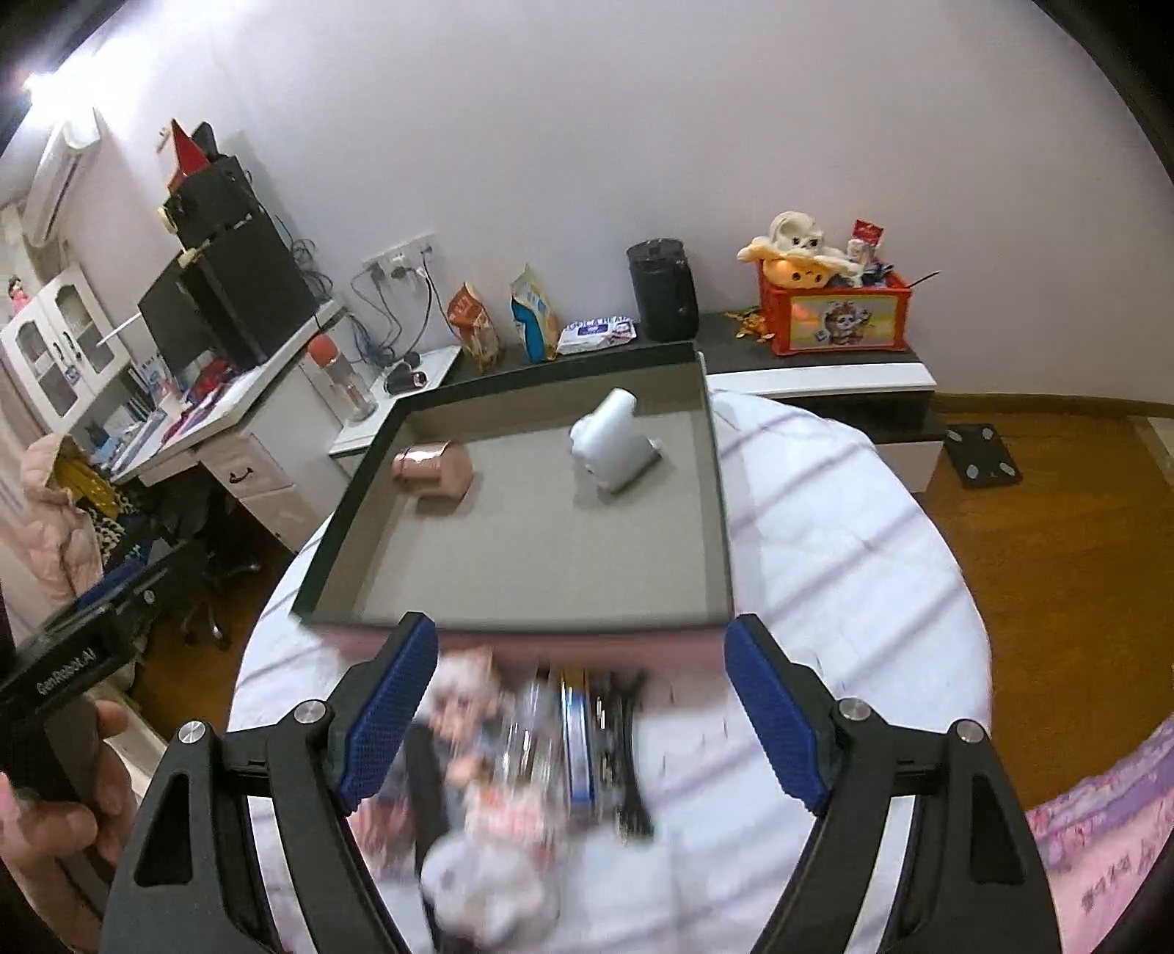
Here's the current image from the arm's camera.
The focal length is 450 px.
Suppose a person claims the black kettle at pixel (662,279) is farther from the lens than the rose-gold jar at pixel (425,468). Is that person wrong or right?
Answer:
right
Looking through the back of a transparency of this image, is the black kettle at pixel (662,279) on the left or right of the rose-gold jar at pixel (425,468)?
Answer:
left
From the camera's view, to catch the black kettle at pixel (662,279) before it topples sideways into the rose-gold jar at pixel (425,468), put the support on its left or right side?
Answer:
left
